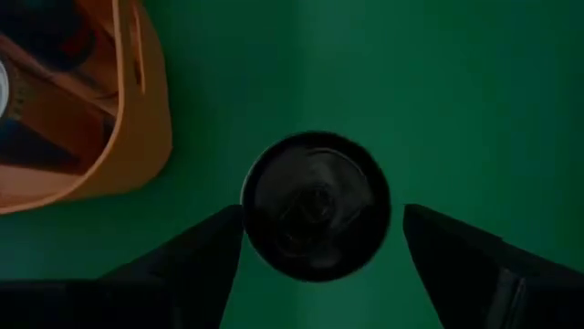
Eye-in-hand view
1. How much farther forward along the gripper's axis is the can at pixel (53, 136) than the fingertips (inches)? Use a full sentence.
The fingertips would come level with the can at pixel (53, 136) after a forward move of 2.0 inches.
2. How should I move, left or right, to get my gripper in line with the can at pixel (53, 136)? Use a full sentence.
Relative to the end effector, the can at pixel (53, 136) falls on the left.
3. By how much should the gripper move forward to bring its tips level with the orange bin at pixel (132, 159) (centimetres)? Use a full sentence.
To be level with the orange bin at pixel (132, 159), the gripper must still advance 7.0 centimetres.
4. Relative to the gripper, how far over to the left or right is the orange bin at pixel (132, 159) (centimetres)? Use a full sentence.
The left/right displacement of the orange bin at pixel (132, 159) relative to the tool tip is 10.7 centimetres left.
